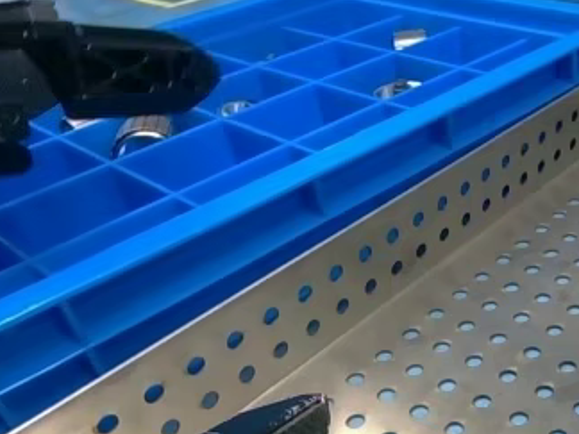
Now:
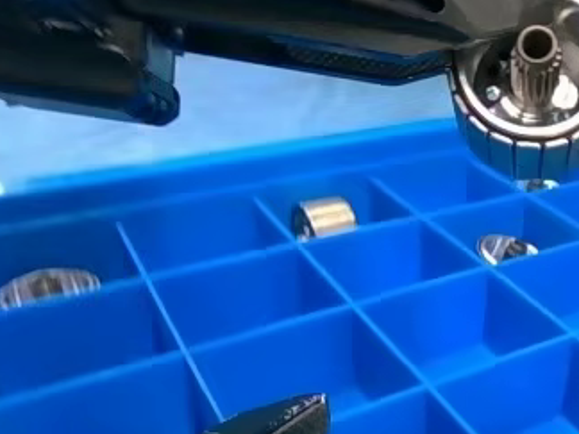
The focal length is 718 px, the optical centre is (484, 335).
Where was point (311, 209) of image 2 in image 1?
hidden
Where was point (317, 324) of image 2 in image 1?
[75, 177]
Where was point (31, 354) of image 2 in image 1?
out of view
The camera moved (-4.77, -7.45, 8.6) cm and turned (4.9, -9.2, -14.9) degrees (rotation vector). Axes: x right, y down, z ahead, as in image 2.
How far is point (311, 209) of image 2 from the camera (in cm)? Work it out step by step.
Match in image 1: hidden, so can't triangulate
Depth ≈ 33.8 cm
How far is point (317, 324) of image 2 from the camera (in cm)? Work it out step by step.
Match in image 1: (75, 177)
Lens distortion: small
With the camera's turn undone = (75, 177) rotated by (-4.9, 9.2, 14.9) degrees = (262, 172)
Shift in y = 172 - 324 = -152 px
Pixels from centre = 172 - 335 = -163 px
Depth = (focal length · move down - pixels from centre · move ahead) / shift = (718 · (-7.45) - (-163) · 8.6) / (-152) = (-5349.1 - (-1401.8)) / (-152) = -3947.3 / (-152) = 26.0 cm
